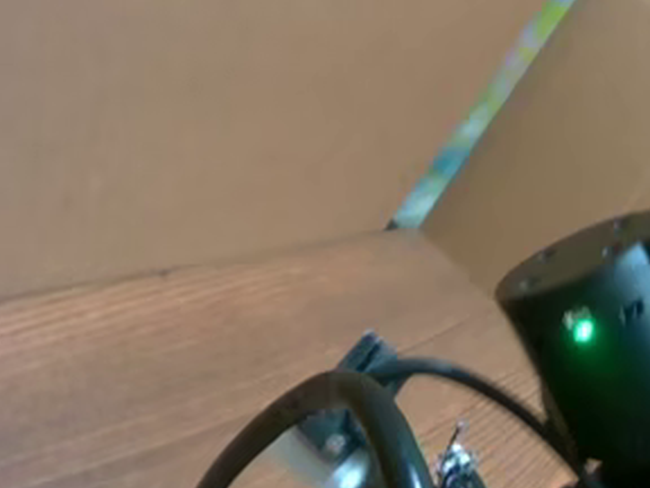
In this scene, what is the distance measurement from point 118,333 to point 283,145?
0.721 feet

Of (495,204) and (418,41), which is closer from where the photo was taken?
(418,41)

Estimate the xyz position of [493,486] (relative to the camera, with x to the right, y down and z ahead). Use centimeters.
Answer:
(15.9, 22.9, 67.7)

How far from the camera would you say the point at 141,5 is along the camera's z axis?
19.26 inches

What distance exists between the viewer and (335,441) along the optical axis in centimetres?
23.6

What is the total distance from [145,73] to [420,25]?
293 mm

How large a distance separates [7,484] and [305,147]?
384mm

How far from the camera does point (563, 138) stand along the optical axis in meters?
0.89

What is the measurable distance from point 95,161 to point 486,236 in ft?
1.85

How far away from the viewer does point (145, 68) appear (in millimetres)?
530

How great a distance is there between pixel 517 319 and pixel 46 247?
463mm

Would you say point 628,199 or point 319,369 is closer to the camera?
point 319,369

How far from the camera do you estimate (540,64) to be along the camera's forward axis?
895 mm

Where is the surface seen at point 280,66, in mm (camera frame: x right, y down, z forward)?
(-34, -146, 617)

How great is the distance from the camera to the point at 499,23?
805 millimetres

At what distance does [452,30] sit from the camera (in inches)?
29.47

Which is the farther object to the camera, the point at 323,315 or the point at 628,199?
the point at 628,199

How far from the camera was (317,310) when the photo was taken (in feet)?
2.52

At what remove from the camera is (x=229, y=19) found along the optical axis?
545 millimetres

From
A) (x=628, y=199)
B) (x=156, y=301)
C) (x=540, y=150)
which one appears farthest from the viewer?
(x=540, y=150)

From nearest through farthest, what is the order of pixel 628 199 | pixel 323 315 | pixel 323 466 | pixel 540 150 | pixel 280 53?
pixel 323 466 < pixel 280 53 < pixel 323 315 < pixel 628 199 < pixel 540 150

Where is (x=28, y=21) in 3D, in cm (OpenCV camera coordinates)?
(-16.9, -12.9, 45.1)

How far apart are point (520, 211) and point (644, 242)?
2.505 feet
